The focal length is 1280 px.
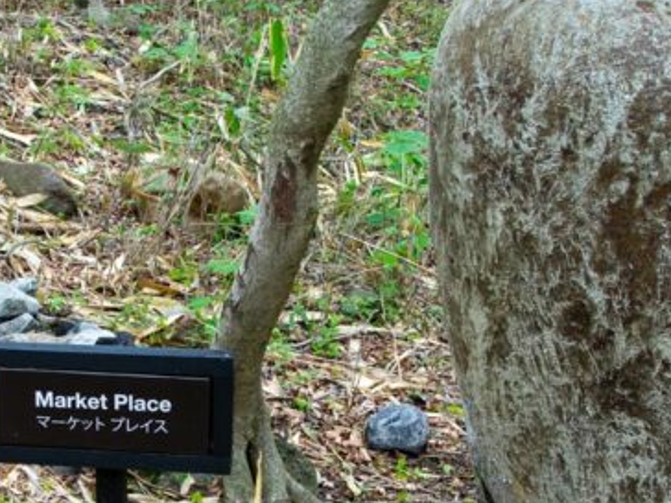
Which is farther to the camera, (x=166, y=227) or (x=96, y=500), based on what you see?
(x=166, y=227)

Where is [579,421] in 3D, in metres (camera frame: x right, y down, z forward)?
(0.42, 0.30, 2.30)

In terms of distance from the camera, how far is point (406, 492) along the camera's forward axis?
3.06m

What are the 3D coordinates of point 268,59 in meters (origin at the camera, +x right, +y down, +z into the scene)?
(-0.30, -0.81, 5.58)

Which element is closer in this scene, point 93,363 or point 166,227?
point 93,363

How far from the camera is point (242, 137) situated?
15.1 feet

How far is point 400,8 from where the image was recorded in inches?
274

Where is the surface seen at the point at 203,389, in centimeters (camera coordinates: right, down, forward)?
(-25, 26, 241)

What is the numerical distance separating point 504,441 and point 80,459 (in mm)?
803

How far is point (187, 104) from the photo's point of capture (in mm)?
5105

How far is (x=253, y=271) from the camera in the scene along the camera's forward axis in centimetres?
271

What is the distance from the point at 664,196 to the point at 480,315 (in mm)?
408

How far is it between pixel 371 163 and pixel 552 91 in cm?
286

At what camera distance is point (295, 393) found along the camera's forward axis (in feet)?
11.2

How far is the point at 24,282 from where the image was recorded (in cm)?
357

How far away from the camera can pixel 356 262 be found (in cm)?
420

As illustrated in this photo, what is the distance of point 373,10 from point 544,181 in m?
0.54

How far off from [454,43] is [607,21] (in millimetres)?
293

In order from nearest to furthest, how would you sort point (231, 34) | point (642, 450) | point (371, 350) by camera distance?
point (642, 450)
point (371, 350)
point (231, 34)

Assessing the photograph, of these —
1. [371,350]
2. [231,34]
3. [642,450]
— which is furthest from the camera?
[231,34]

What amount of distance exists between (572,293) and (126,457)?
2.90ft

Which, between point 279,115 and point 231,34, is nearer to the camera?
point 279,115

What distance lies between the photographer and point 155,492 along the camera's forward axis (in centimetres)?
282
